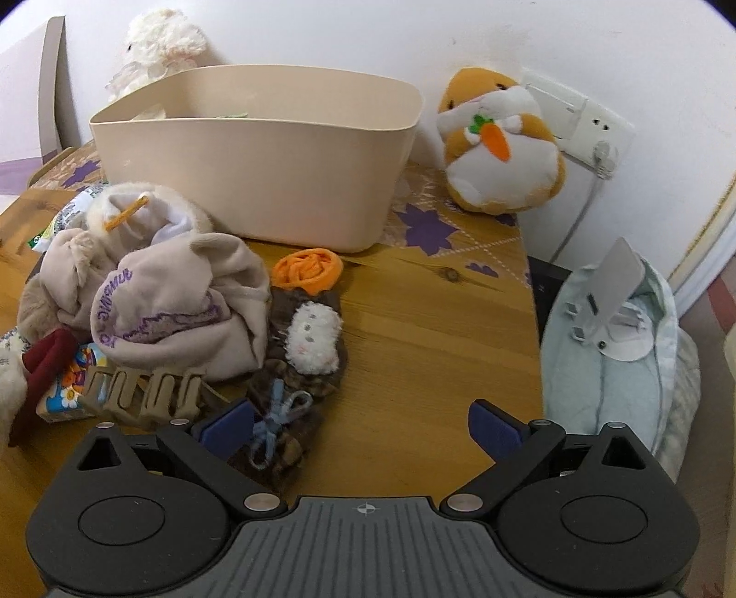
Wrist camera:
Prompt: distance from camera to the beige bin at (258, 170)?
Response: About 0.212 m.

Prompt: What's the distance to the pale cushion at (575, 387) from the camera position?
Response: About 0.296 m.

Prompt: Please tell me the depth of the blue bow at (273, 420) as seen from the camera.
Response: About 0.155 m.

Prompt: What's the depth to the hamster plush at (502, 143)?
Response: About 0.283 m.

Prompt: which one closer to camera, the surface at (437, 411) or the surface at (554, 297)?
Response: The surface at (437, 411).

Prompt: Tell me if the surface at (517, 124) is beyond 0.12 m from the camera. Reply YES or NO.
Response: YES.

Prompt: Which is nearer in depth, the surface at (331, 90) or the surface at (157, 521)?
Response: The surface at (157, 521).

